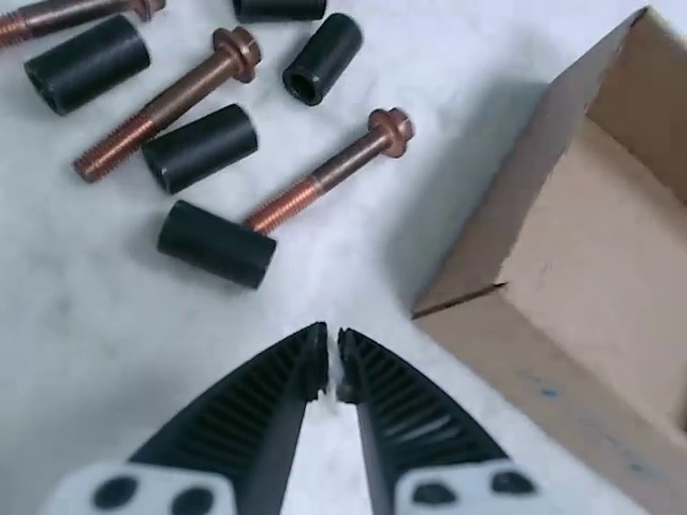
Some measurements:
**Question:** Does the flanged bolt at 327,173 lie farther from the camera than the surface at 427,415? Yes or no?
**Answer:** yes

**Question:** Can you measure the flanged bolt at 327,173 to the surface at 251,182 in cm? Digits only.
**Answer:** 2.7

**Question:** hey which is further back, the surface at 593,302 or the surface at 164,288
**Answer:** surface at 593,302

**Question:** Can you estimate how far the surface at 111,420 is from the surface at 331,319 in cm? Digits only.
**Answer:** 7.3

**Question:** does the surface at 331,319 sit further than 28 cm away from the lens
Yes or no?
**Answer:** no

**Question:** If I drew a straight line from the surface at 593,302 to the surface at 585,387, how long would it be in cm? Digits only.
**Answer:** 7.4

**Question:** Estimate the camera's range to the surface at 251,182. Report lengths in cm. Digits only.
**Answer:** 17.3

